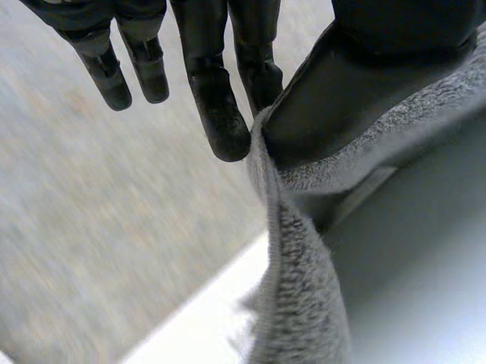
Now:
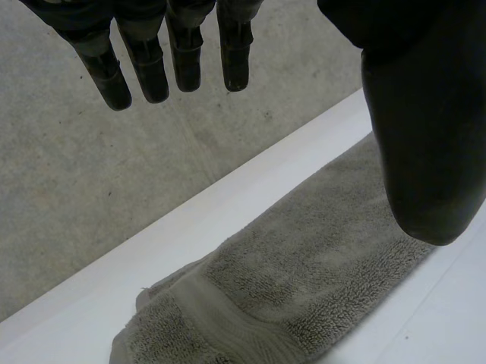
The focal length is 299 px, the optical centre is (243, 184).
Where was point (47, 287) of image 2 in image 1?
[152, 329]
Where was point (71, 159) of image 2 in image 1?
[162, 194]
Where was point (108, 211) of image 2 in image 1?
[201, 243]
